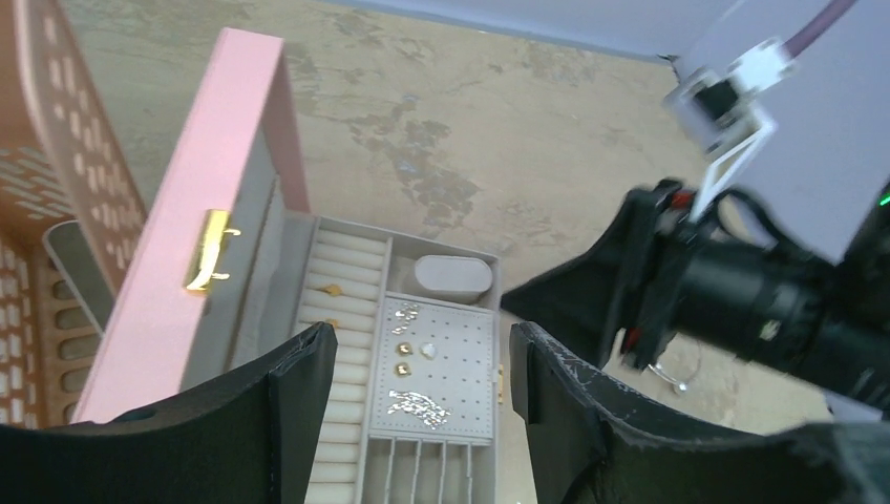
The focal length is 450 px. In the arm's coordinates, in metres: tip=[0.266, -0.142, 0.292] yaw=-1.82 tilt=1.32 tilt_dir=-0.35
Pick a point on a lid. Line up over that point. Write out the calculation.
Lid: at (239, 139)
Spot straight below the gripper: (318, 424)
Gap right in the image: about -0.074 m
Gap up in the image: about 0.079 m
Image right, in the arm's axes = (cos(yaw), sin(yaw)) = (cos(-1.82), sin(-1.82)) = (-0.247, -0.969)
Image up, in the arm's axes = (-sin(yaw), cos(yaw)) = (0.969, -0.247)
Move = gap right * image right + gap up * image up = -0.074 * (-0.247, -0.969) + 0.079 * (0.969, -0.247) = (0.095, 0.052) m
Goal = tip + move = (0.266, -0.142) + (0.095, 0.052) = (0.361, -0.090) m
Distance to move = sqrt(0.095^2 + 0.052^2) = 0.108 m
Lined up before the move (within 0.02 m)? 0.108 >= 0.02, so no
